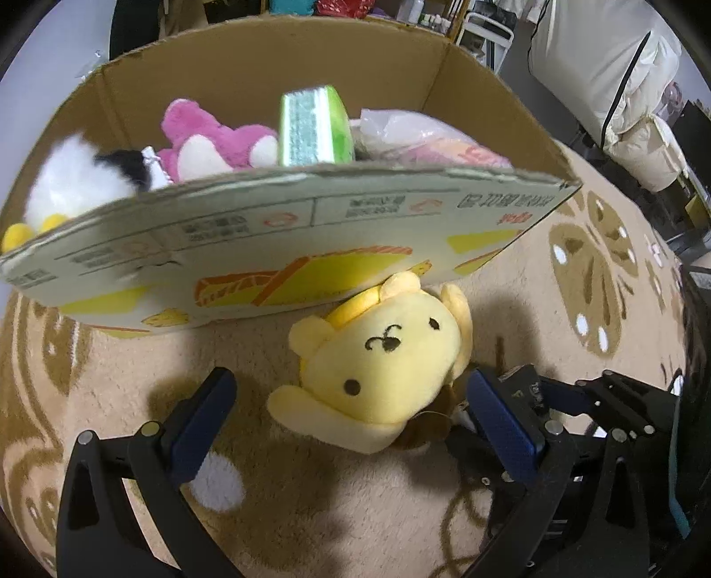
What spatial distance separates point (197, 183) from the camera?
0.147 feet

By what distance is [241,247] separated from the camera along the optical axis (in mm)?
72

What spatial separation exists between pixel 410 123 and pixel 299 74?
0.087 m

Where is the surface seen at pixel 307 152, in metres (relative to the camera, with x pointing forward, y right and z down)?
(0.095, -0.017, -0.053)

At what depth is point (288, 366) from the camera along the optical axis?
0.458ft

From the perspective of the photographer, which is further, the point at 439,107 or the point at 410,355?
the point at 439,107

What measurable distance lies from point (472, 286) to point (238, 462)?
0.602 feet

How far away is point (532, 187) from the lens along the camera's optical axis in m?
0.078

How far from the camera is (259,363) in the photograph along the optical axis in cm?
13.7

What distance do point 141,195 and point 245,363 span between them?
0.367 ft

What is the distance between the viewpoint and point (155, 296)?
0.275 feet

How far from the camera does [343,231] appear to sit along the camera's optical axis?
81 mm

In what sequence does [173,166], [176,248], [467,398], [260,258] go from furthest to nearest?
[173,166]
[467,398]
[260,258]
[176,248]

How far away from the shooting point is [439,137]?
0.383 ft

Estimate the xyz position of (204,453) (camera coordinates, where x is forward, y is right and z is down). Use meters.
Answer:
(0.071, -0.050, 0.055)

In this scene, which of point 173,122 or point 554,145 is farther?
point 173,122

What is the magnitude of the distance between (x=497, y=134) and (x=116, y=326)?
0.765 ft

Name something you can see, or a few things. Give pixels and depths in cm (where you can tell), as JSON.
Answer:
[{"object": "plastic bag", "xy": [422, 133], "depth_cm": 12.0}, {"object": "yellow plush dog", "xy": [378, 364], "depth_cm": 10.6}, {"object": "white plush", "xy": [75, 177]}, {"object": "pink plush", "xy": [208, 142], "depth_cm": 11.8}, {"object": "cardboard box", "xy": [276, 253], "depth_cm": 8.2}, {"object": "green tissue pack", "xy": [310, 126], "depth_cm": 9.5}]
